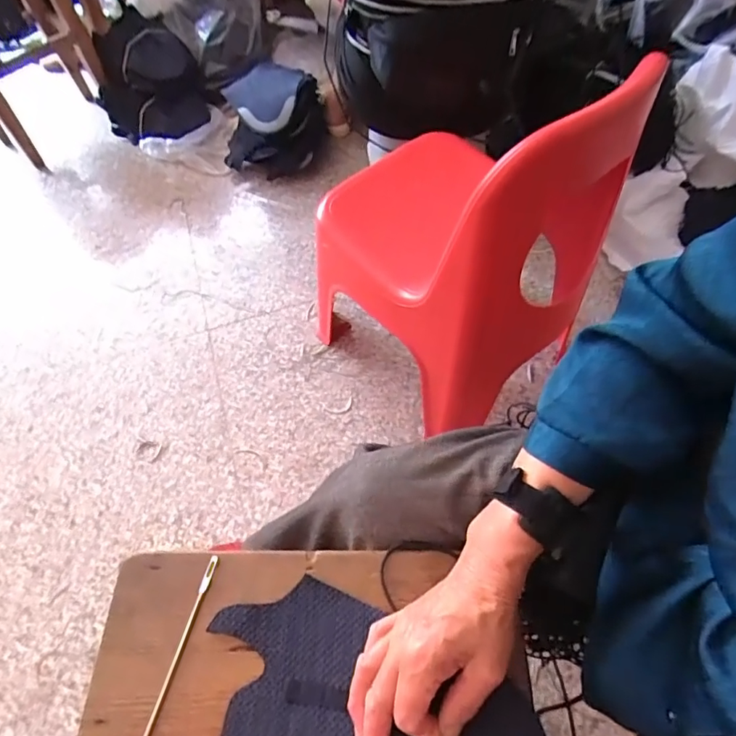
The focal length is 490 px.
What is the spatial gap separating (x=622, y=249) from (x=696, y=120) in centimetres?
31.2

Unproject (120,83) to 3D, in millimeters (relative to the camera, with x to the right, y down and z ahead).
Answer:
(-719, -829, 1423)

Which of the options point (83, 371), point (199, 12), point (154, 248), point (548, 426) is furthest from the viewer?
point (199, 12)

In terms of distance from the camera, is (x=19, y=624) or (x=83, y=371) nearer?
(x=19, y=624)

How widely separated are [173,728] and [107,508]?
600mm

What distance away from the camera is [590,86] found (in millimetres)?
1029

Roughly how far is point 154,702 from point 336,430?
0.579 metres

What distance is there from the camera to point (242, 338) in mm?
1051

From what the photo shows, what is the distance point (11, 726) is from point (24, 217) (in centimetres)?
116.6

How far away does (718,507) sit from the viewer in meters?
0.244

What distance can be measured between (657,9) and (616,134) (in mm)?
963

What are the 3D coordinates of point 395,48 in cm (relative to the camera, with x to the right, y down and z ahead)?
(5.0, -59.2, 90.2)

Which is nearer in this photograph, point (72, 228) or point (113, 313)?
point (113, 313)

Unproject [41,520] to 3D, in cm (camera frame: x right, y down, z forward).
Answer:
(-57.8, 26.9, 87.2)

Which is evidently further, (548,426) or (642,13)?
(642,13)

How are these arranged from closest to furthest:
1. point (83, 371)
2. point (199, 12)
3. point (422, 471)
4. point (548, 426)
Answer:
point (548, 426) < point (422, 471) < point (83, 371) < point (199, 12)

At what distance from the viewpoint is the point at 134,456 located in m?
0.920

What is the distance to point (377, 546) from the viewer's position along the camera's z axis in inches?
17.00

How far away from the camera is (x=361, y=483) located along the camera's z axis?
42.7 centimetres

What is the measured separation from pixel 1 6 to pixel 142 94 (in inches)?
14.79

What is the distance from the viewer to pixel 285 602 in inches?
15.70

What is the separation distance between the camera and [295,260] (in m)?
1.165

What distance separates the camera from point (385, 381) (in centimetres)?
97.5
